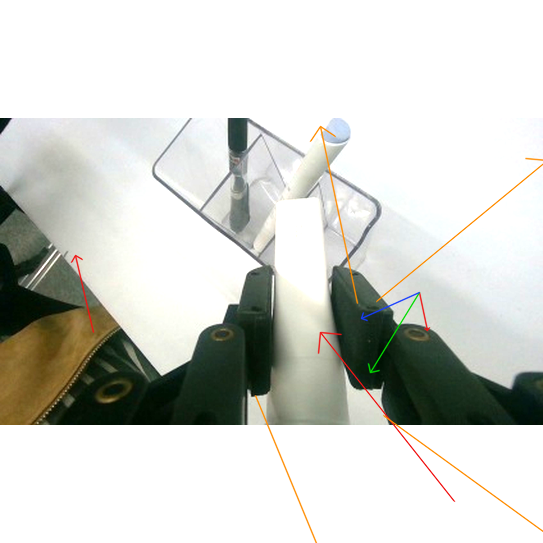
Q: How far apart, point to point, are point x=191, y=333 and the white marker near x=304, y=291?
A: approximately 20.4 centimeters
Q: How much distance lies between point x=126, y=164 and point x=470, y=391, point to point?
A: approximately 35.6 centimeters
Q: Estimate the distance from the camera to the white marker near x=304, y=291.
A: approximately 8.2 centimeters
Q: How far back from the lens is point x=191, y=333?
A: approximately 26.0 centimeters
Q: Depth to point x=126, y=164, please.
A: approximately 31.0 centimeters
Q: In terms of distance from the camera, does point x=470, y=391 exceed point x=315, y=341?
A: no
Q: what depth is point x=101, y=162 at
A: approximately 31.9 centimeters
